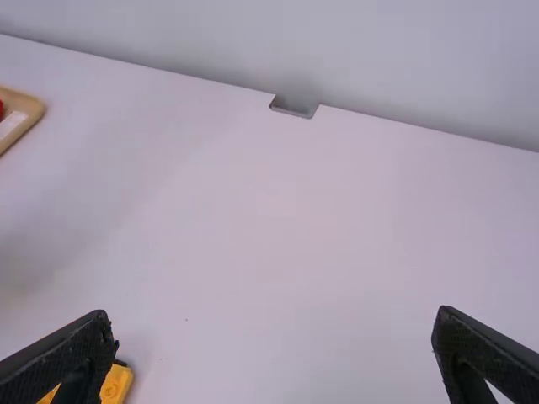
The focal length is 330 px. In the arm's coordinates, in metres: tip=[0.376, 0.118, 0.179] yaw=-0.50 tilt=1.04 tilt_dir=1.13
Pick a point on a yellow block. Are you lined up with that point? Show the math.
Yellow block: pixel (119, 379)
Going straight down, the gripper lands at: (304, 390)
Offset right in the image ≈ -0.155 m
Offset up in the image ≈ 0.009 m
Image right, in the arm's axes = (cos(yaw), sin(yaw)) = (cos(-0.50), sin(-0.50)) = (0.878, -0.479)
Image up, in the arm's axes = (-sin(yaw), cos(yaw)) = (0.479, 0.878)
Move = offset right × image right + offset up × image up = -0.155 × (0.878, -0.479) + 0.009 × (0.479, 0.878) = (-0.132, 0.082) m
New position = tip + move = (0.376, 0.118) + (-0.132, 0.082) = (0.244, 0.200) m
Length of the move = √((-0.132)² + 0.082²) = 0.155 m
Lined up (within 0.02 m)? 0.155 ≥ 0.02, so no
